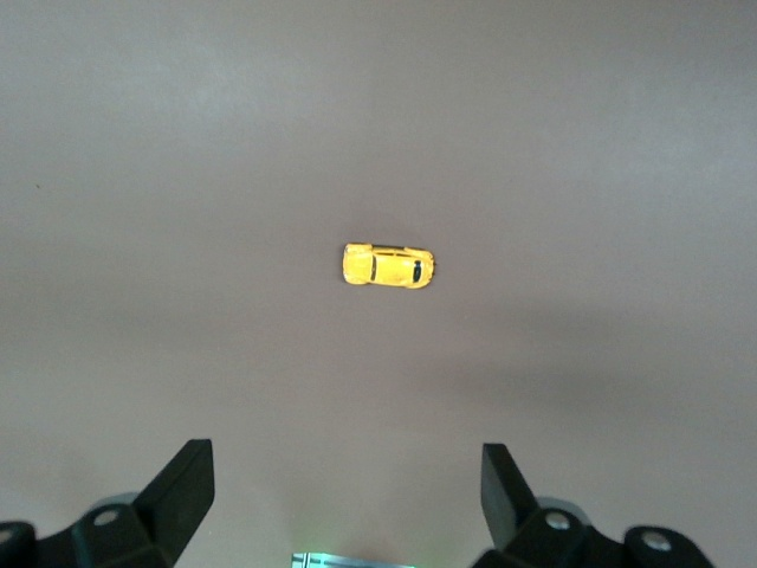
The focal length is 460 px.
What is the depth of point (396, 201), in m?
0.54
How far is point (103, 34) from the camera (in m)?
0.50
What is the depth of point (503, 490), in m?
0.12
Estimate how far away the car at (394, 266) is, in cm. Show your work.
Physical span ≈ 10.7 cm
Opposite edges: (342, 262), (434, 270)
Span in pixels = sqrt((434 - 342)^2 + (270 - 262)^2) = 92 px
Depth = focal length * physical span / span in pixels = 460 * 10.7 / 92 = 53.5 cm
